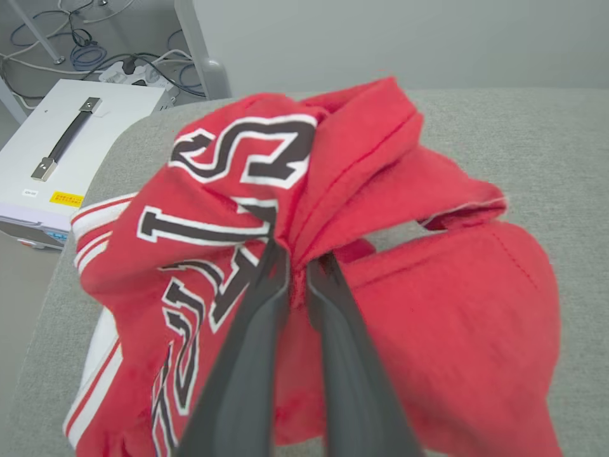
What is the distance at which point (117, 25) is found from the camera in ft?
3.382

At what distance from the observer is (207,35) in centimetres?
47.3

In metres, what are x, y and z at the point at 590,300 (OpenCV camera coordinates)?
(0.179, 0.045, 0.199)

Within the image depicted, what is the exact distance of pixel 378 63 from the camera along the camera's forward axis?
51.0cm

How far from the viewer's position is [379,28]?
45.9 cm

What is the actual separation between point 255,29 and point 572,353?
0.526 meters

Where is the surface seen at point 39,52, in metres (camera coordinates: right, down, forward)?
(-0.896, -0.595, 0.939)

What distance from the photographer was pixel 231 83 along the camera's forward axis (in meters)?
0.554

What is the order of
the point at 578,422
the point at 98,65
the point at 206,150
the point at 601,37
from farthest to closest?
the point at 98,65, the point at 601,37, the point at 578,422, the point at 206,150

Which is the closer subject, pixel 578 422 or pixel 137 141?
pixel 578 422

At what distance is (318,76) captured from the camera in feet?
1.750

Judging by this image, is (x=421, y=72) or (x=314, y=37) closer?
(x=314, y=37)

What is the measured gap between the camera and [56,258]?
620mm

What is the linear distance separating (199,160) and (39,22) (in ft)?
5.043

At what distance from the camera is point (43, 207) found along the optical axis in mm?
470

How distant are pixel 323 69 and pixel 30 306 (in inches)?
28.45

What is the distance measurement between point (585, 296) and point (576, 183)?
93 millimetres

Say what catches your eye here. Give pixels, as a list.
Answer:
- garment (450, 317)
